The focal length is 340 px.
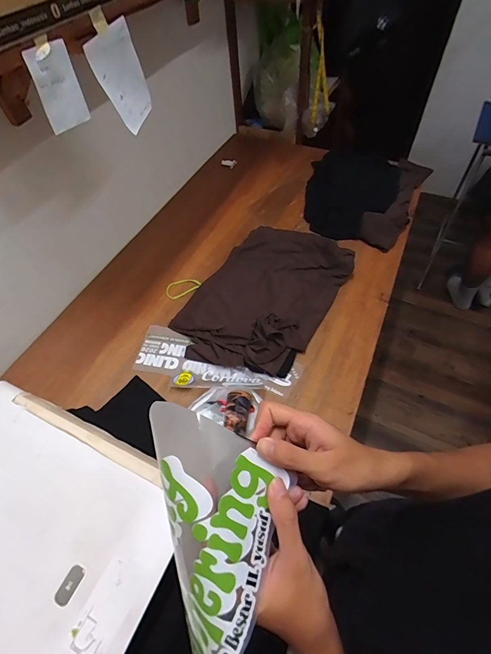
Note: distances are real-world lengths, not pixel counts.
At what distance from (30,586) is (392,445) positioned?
57.23 inches

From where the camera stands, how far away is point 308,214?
1.379m

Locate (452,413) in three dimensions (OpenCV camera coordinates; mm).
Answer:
(998, 419, 1617)

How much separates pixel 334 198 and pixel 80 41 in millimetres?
954

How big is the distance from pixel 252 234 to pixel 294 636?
105.4 centimetres

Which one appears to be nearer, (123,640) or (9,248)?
(123,640)

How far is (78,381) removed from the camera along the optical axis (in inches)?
35.47

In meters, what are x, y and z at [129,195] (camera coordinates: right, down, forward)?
(-0.420, -0.478, 1.218)

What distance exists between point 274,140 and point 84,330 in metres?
1.179

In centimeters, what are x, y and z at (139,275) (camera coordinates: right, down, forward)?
(-37.5, -18.4, 119.2)

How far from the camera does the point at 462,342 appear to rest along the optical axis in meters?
1.918

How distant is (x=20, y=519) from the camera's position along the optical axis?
55.9 cm

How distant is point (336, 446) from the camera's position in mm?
294

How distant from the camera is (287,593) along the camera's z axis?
0.256 metres

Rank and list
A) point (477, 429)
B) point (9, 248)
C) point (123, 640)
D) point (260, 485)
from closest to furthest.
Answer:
point (260, 485) → point (123, 640) → point (9, 248) → point (477, 429)

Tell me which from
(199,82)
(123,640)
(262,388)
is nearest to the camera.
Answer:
(123,640)

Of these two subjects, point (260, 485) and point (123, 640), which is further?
point (123, 640)

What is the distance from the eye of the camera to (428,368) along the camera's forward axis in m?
1.813

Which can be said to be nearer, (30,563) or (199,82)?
(30,563)

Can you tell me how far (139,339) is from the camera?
0.975 m

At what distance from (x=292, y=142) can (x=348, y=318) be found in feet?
3.284

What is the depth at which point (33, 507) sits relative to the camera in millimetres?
568

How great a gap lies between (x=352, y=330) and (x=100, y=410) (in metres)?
0.703
